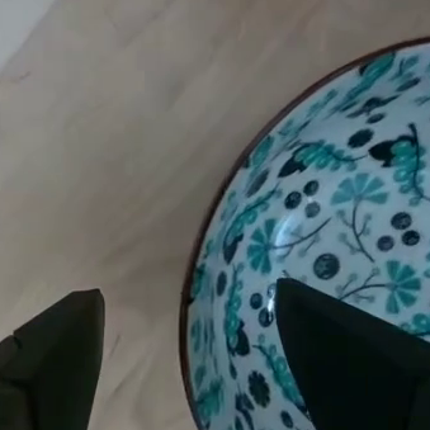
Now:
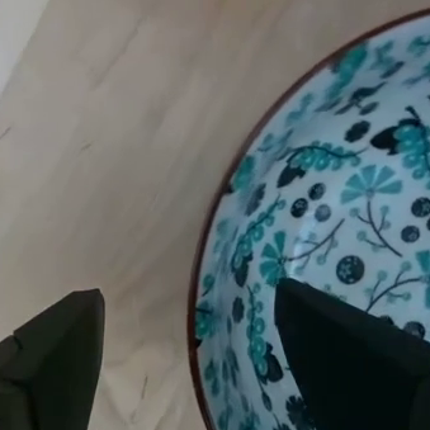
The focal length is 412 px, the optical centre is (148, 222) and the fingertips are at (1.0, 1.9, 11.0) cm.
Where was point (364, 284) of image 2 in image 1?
[336, 282]
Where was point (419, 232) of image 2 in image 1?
[393, 243]
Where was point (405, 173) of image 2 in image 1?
[393, 186]
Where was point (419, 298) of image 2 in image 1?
[381, 302]
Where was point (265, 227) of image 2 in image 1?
[259, 212]
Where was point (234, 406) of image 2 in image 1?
[208, 365]
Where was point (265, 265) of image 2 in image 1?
[252, 248]
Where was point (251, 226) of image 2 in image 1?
[247, 208]
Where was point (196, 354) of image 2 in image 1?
[187, 311]
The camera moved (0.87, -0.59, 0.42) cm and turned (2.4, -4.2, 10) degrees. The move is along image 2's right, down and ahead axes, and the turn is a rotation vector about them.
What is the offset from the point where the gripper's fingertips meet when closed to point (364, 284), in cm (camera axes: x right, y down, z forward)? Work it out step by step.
In image 1: (336, 282)
Lens distortion: small
Corrected for the turn = (336, 282) rotated by (-2.4, 4.2, -10) degrees = (384, 264)
Shift in x = 384 − 364 = 20 px
Pixels from centre = 384 − 148 = 236 px
Depth = (focal length × move right − pixels from centre × move ahead) ÷ shift = (412 × 0.87 − 236 × 0.42) ÷ 20 = (358.44 − 99.12) ÷ 20 = 259.32 ÷ 20 = 13.0 cm
Right of the camera = (x − centre x) × depth ÷ focal length = (364 − 148) × 13.0 ÷ 412 = 6.8 cm
Down from the camera = (y − centre y) × depth ÷ focal length = (284 − 222) × 13.0 ÷ 412 = 2.0 cm
From the fingertips = (right, down, depth) − fingertips = (6.8, 2.0, 13.0) − (1.0, 1.9, 11.0) = (5.8, 0.1, 2.0) cm
Between the fingers? no
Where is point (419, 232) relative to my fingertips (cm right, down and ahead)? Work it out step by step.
In image 1: (393, 243)
Lens distortion: small
Corrected for the turn = (393, 243) rotated by (-2.4, 4.2, -10) degrees = (437, 214)
Shift in x = 437 − 419 = 18 px
Pixels from centre = 437 − 148 = 289 px
Depth = (focal length × move right − pixels from centre × move ahead) ÷ shift = (412 × 0.87 − 289 × 0.42) ÷ 18 = (358.44 − 121.38) ÷ 18 = 237.06 ÷ 18 = 13.2 cm
Right of the camera = (x − centre x) × depth ÷ focal length = (419 − 148) × 13.2 ÷ 412 = 8.7 cm
Down from the camera = (y − centre y) × depth ÷ focal length = (232 − 222) × 13.2 ÷ 412 = 0.3 cm
From the fingertips = (right, down, depth) − fingertips = (8.7, 0.3, 13.2) − (1.0, 1.9, 11.0) = (7.7, -1.6, 2.2) cm
Between the fingers? no
